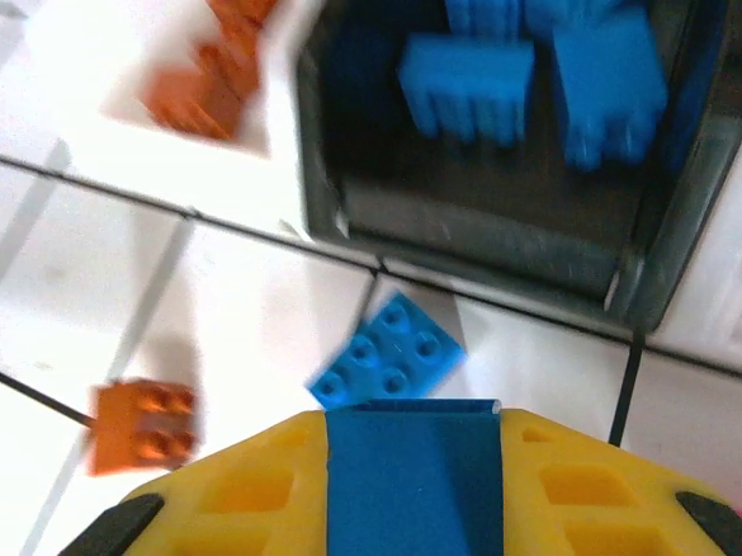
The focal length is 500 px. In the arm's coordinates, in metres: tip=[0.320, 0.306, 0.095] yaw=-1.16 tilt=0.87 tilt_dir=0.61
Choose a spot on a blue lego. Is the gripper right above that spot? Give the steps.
Blue lego: at (409, 481)
Going straight down, the gripper lands at: (412, 441)
Gap right in the picture ≈ 0.006 m
Gap up in the picture ≈ -0.006 m
Picture right, in the arm's axes = (cos(yaw), sin(yaw)) = (cos(-1.16), sin(-1.16)) = (0.399, -0.917)
Picture up, in the arm's axes = (-sin(yaw), cos(yaw)) = (0.917, 0.399)
Move = gap right × picture right + gap up × picture up = 0.006 × (0.399, -0.917) + (-0.006) × (0.917, 0.399) = (-0.003, -0.008) m
Goal = tip + move = (0.320, 0.306) + (-0.003, -0.008) = (0.317, 0.298) m
Distance to move = √((-0.003)² + (-0.008)²) = 0.009 m
Lined up (within 0.02 m)? 0.009 < 0.02, so yes
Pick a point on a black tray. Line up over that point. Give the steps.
Black tray: at (478, 245)
Going straight down, the gripper lands at: (412, 441)
Gap right in the picture ≈ 0.012 m
Gap up in the picture ≈ 0.059 m
Picture right, in the arm's axes = (cos(yaw), sin(yaw)) = (cos(-1.16), sin(-1.16)) = (0.399, -0.917)
Picture up, in the arm's axes = (-sin(yaw), cos(yaw)) = (0.917, 0.399)
Move = gap right × picture right + gap up × picture up = 0.012 × (0.399, -0.917) + 0.059 × (0.917, 0.399) = (0.059, 0.013) m
Goal = tip + move = (0.320, 0.306) + (0.059, 0.013) = (0.379, 0.319) m
Distance to move = √(0.059² + 0.013²) = 0.060 m
Lined up to begin with (within 0.02 m)? 0.060 ≥ 0.02, so no
